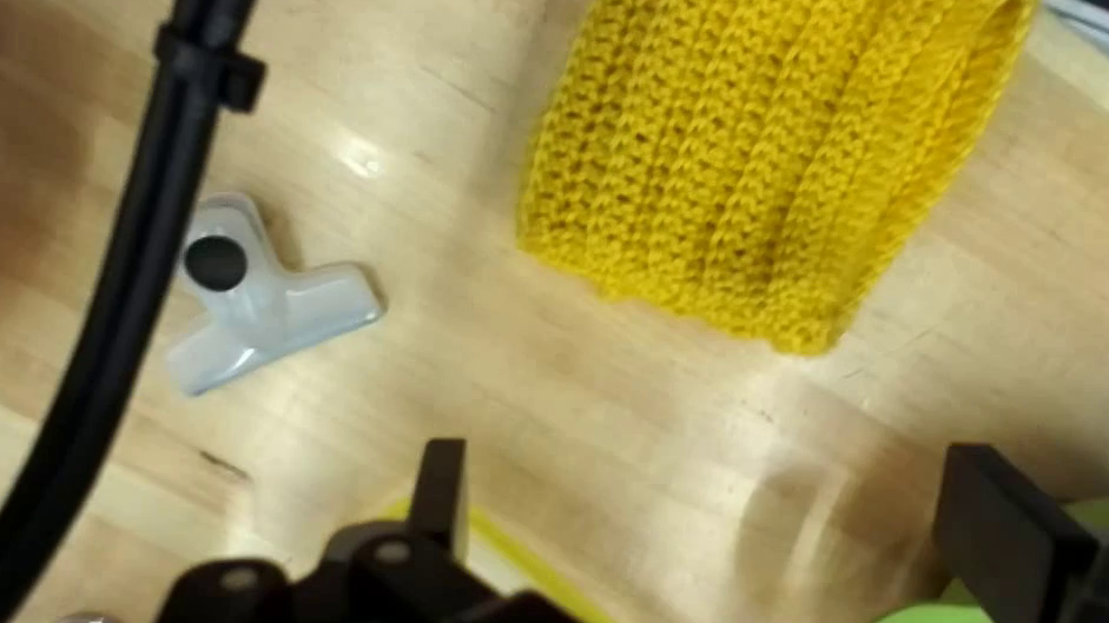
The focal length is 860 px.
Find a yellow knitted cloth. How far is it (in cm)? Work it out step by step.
Position in the image: (779, 90)
Endpoints: (586, 24), (951, 179)
Size in the image = sqrt((951 - 586)^2 + (179 - 24)^2) = 397 px
Real size ≈ 14.6 cm
Depth = focal length * real size / size in the image = 860 * 14.6 / 397 = 31.6 cm
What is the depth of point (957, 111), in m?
0.317
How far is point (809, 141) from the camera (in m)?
0.308
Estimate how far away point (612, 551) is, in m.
0.391
